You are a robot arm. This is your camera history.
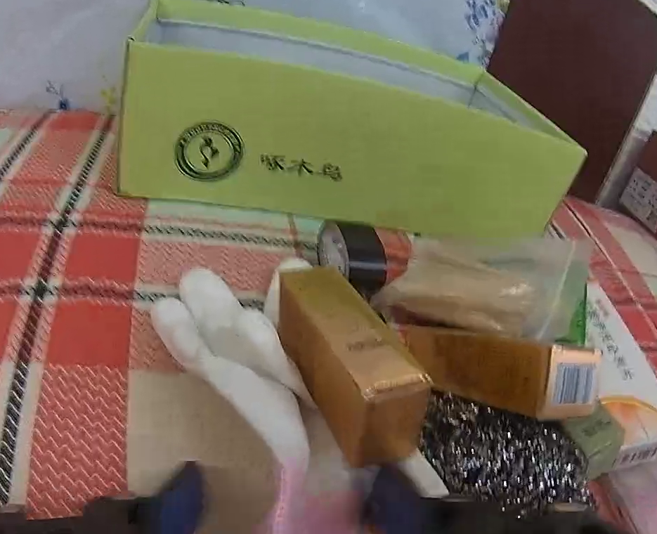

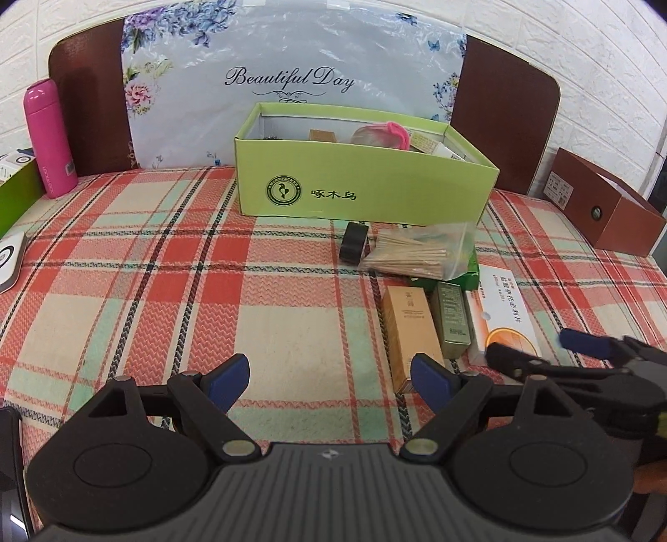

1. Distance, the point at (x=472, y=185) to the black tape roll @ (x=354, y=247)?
About 160 millimeters
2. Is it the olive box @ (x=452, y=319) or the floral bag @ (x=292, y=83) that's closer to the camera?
The olive box
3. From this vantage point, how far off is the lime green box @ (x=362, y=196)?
About 311 millimeters
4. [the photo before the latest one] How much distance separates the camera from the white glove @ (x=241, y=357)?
About 166 millimeters
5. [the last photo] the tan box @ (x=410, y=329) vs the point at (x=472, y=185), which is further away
The point at (x=472, y=185)
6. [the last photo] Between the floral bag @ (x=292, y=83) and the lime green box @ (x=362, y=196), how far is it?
About 201 millimeters
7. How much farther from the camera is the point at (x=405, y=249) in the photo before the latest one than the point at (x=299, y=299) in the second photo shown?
59 millimeters
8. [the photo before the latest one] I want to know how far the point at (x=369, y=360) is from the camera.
About 140 millimeters
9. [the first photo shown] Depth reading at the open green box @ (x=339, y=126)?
About 270 millimeters
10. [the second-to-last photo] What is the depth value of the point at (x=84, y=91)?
About 370 millimeters
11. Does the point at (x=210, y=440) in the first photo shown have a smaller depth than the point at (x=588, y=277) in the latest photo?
Yep
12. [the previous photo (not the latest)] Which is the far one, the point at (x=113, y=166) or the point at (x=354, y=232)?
The point at (x=113, y=166)
